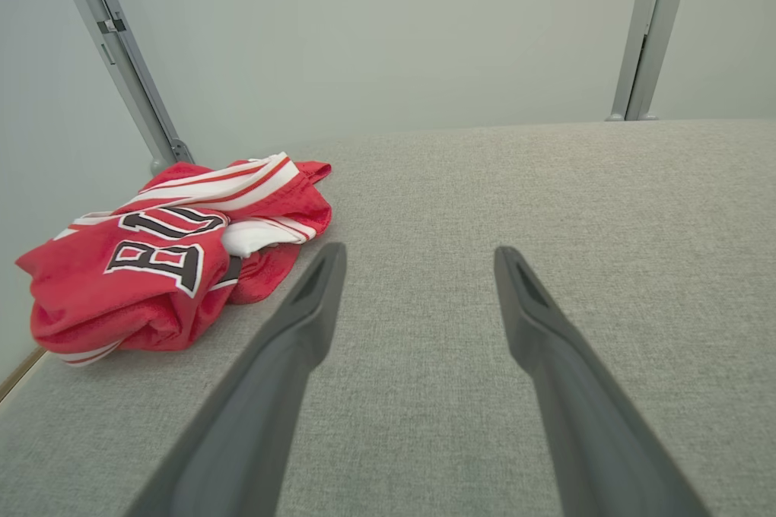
the garment longest visible dimension:
24.2cm
